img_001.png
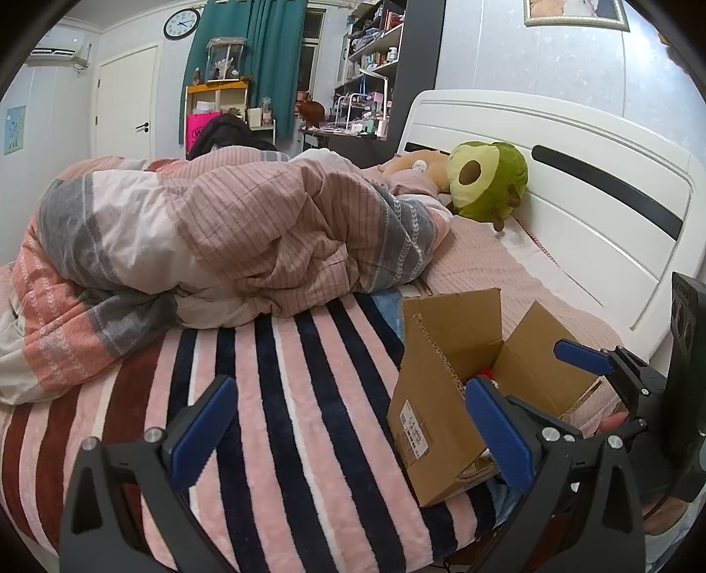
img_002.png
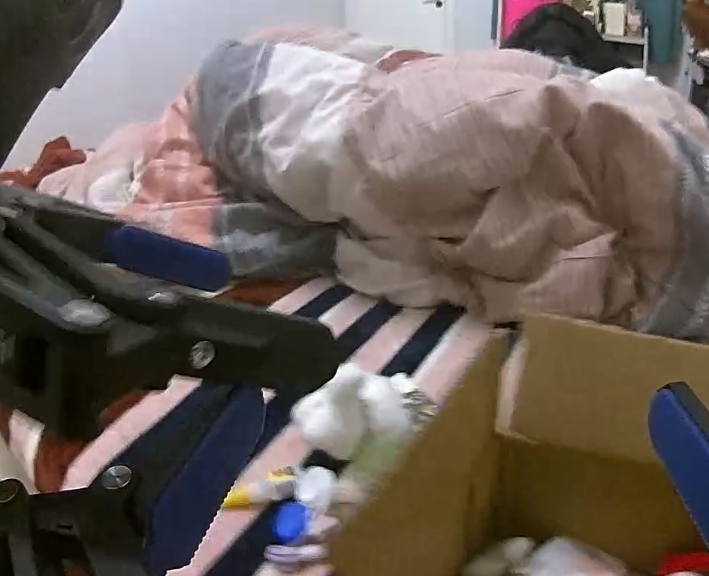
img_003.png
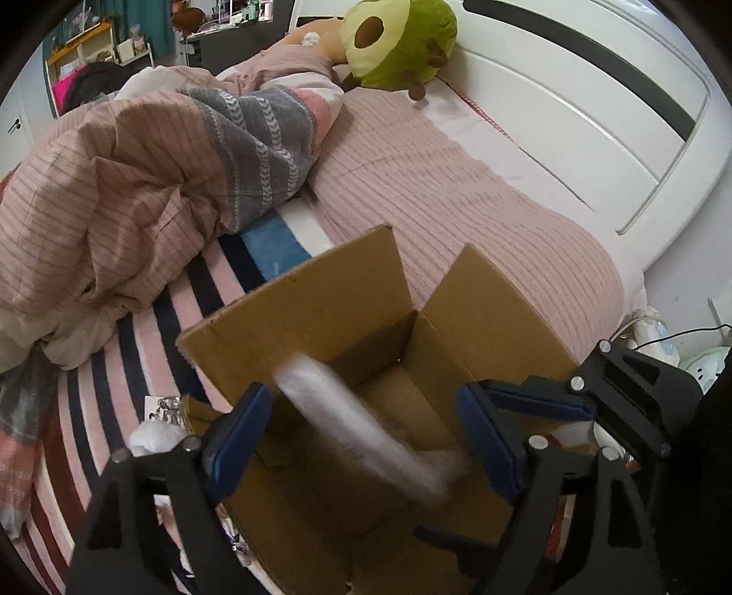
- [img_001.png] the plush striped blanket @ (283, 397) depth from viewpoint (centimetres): 33.8
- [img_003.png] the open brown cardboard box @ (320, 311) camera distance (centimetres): 17.0
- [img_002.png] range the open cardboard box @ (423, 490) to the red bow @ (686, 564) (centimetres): 17.3
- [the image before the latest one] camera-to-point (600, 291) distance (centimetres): 41.9
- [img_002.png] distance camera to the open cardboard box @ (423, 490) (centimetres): 17.6
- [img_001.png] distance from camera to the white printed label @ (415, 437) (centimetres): 23.9
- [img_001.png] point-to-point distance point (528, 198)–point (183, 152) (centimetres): 303.5
